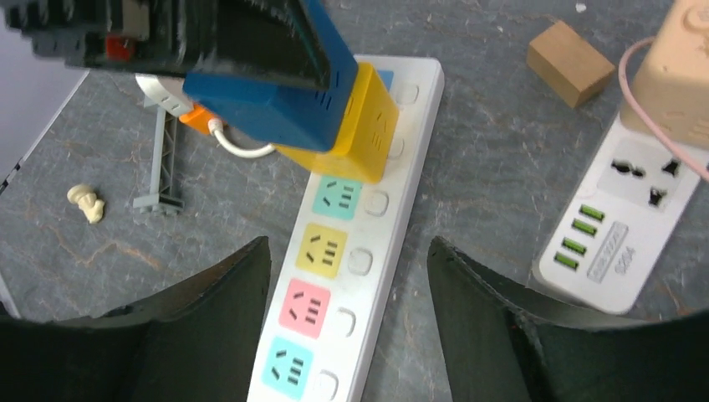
The length of the wooden block at x=564, y=60 is about five centimetres.
The camera sees the white power strip at x=331, y=295 at a depth of twenty-five centimetres.
Along the camera's viewing axis, the wooden block at x=564, y=60 is twenty-three centimetres out.
